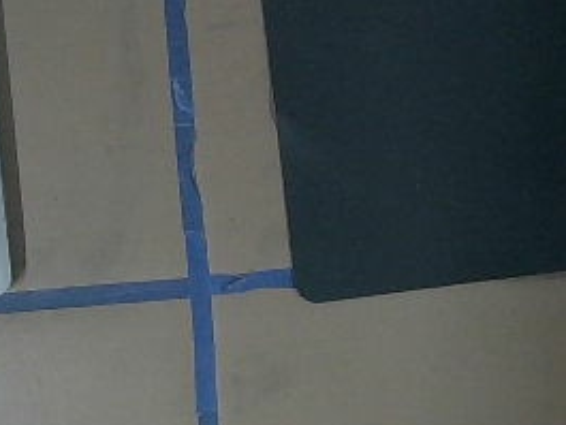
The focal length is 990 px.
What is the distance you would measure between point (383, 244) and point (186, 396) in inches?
4.76

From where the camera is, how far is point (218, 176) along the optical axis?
18.61 inches

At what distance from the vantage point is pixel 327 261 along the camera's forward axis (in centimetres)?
48.0

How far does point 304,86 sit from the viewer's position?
1.551 ft

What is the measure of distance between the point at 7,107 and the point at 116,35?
0.201ft

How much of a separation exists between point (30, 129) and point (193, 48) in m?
0.085

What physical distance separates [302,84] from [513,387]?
0.182 metres

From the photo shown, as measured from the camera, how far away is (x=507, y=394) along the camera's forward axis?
0.496m

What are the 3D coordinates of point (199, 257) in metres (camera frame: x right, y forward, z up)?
(-0.040, 0.475, -0.022)

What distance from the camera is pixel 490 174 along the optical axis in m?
0.485

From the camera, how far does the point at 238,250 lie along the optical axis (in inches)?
18.75

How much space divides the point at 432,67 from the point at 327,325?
132mm

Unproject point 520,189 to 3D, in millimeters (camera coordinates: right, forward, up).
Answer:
(112, 487, 11)

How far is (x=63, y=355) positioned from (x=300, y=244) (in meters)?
0.127

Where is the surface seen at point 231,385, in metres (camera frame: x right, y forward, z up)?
(-0.025, 0.481, -0.085)

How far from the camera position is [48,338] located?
0.470 meters

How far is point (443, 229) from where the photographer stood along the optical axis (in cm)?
48.5

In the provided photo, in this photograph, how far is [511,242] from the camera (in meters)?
0.489
